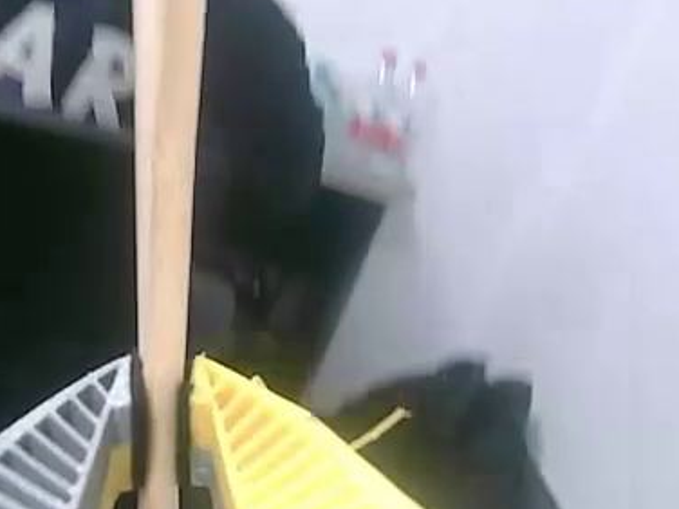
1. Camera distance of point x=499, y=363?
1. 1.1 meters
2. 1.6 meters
2
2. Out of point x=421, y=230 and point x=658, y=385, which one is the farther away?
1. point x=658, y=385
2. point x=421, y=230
2
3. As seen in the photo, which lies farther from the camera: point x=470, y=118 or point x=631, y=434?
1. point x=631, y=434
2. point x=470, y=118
2
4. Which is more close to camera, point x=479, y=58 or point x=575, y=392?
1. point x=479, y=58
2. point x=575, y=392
2
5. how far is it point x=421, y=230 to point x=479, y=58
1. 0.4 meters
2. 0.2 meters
1
